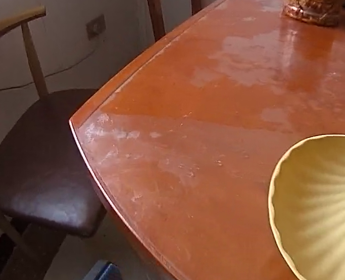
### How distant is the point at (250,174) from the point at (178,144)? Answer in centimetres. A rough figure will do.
Just about 6 cm.

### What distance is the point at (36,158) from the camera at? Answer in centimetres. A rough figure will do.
Close to 70 cm.

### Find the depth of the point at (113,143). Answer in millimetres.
242 mm, roughly.

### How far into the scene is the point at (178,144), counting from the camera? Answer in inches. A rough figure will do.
Its depth is about 9 in.

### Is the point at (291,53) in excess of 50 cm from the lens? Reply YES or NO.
NO

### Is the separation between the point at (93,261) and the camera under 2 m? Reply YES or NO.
YES

